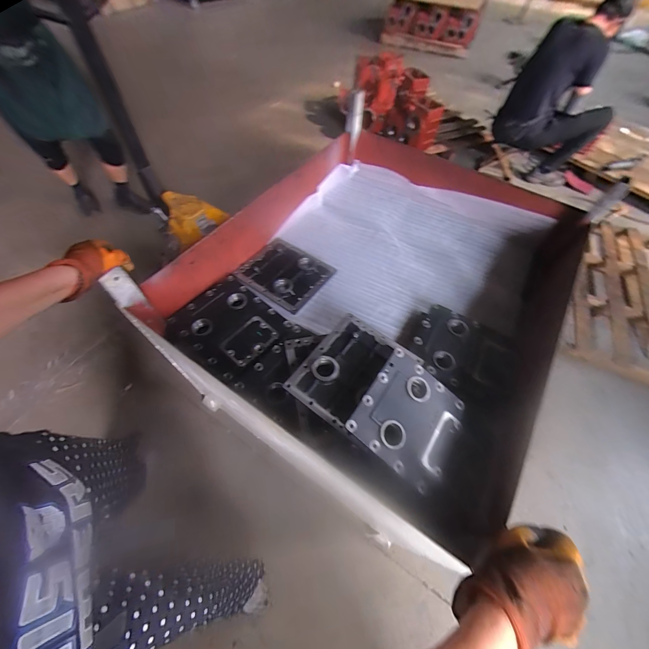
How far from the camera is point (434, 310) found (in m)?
0.84

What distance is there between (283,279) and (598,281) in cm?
186.0

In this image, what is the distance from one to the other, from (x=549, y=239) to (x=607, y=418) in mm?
1047

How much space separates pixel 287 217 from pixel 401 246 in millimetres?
401

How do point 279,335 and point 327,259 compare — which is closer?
point 279,335

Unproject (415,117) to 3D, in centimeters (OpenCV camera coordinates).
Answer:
(64.8, -146.8, 211.1)

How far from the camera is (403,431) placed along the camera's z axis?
22.78 inches

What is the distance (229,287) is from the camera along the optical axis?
0.82 metres

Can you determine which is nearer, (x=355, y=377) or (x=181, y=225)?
(x=355, y=377)

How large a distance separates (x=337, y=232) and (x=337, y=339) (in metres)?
0.48

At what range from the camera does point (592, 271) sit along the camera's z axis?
173.4 centimetres

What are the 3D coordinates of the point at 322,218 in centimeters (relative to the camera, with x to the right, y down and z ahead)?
(-0.8, -37.2, 104.8)

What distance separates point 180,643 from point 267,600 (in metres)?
0.26

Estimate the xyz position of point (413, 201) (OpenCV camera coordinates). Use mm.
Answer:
(333, -462, 1117)

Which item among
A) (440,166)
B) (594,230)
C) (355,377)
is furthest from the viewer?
(594,230)

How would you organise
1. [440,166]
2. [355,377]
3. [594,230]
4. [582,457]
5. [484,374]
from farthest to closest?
[594,230] > [582,457] > [440,166] > [484,374] > [355,377]

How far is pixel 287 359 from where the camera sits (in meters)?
0.69

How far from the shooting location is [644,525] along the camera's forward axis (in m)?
1.08

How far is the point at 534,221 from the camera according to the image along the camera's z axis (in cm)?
96.7

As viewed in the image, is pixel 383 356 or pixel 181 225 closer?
pixel 383 356

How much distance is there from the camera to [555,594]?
0.952 feet

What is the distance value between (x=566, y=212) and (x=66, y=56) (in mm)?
1691

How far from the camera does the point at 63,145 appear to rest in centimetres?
129.2
